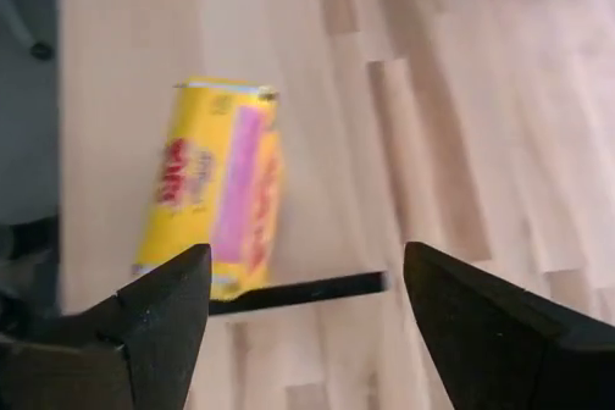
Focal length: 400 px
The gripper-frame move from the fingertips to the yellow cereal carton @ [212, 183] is 3cm to the left, 1cm up and 3cm forward.
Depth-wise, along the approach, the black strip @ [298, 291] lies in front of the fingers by 9cm.
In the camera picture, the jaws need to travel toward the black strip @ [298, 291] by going down.
